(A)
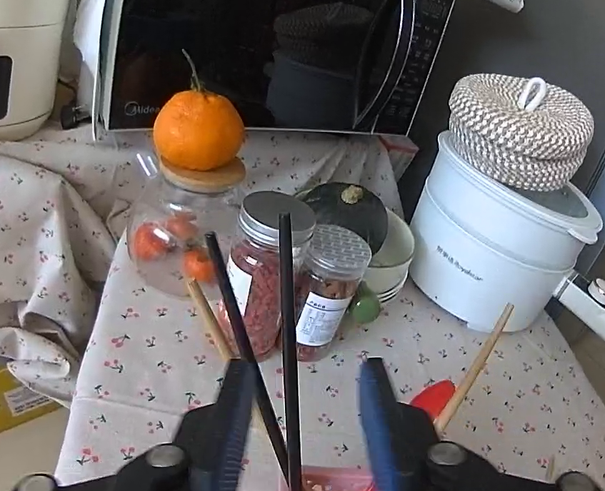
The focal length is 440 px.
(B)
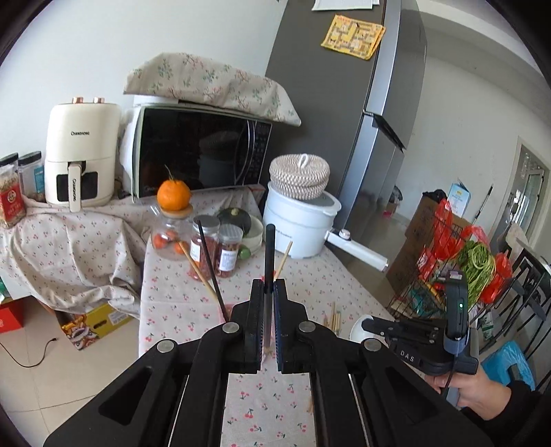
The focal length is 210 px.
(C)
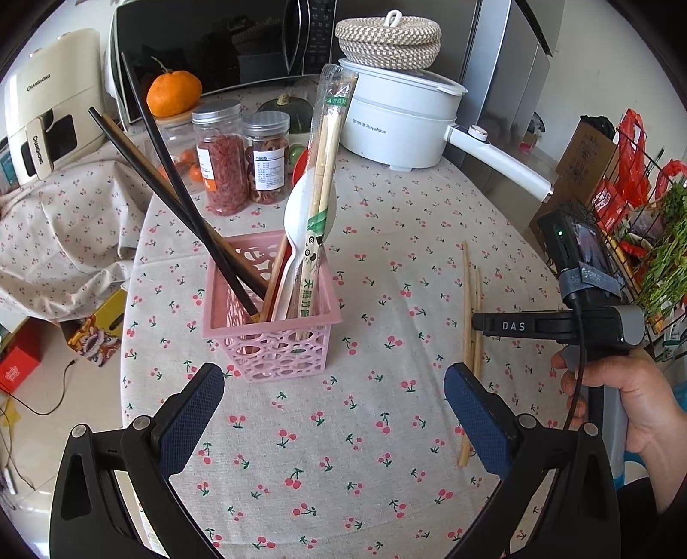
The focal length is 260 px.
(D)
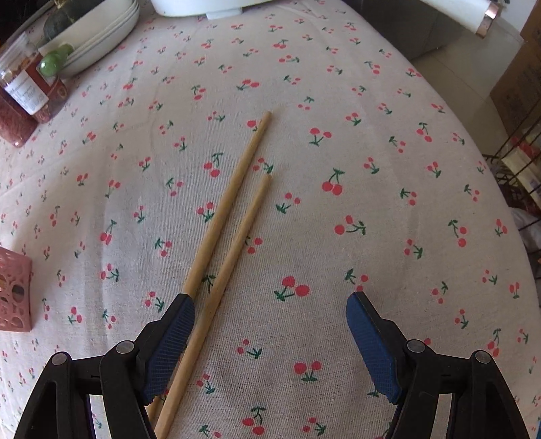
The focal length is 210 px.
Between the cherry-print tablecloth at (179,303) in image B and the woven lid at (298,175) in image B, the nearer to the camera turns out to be the cherry-print tablecloth.
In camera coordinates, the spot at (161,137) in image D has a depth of 17 centimetres.
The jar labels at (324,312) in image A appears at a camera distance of 37 centimetres.
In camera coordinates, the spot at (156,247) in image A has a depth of 44 centimetres.
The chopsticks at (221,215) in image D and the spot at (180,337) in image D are 7 centimetres apart.
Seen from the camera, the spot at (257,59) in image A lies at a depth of 48 centimetres.
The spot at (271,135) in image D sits 16 centimetres from the camera.
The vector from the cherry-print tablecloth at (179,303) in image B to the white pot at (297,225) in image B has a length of 37 centimetres.
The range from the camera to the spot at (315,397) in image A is 38 centimetres.
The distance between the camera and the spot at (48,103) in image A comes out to 46 centimetres.
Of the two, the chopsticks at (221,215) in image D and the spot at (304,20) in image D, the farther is the spot at (304,20) in image D.
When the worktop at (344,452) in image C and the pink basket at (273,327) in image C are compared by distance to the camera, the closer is the pink basket.
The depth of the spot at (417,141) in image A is 87 centimetres.
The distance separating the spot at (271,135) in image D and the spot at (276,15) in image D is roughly 19 centimetres.
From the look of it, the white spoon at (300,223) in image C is 15 centimetres from the camera.
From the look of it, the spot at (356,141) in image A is 70 centimetres from the camera.
